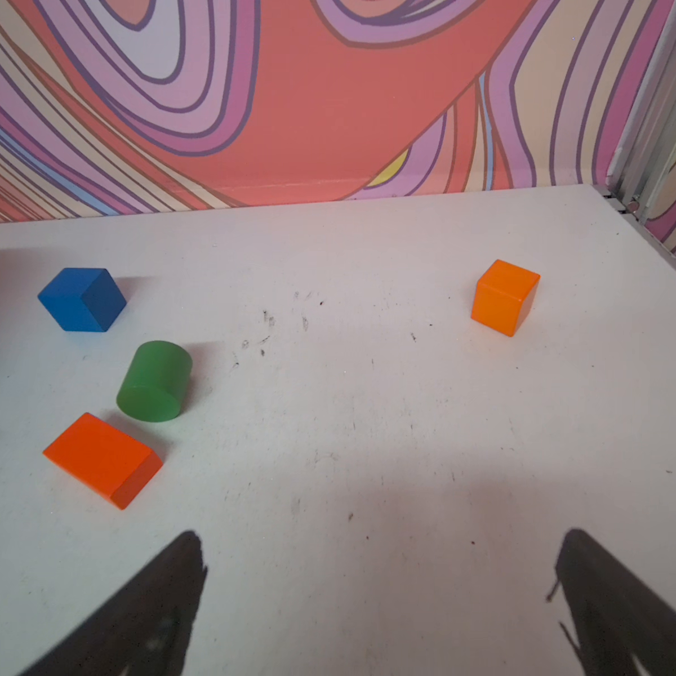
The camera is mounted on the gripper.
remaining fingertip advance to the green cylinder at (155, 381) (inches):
4
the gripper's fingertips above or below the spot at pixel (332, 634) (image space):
above
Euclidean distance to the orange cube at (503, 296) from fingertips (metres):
0.17
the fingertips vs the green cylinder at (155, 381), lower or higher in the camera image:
lower
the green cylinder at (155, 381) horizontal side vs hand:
left
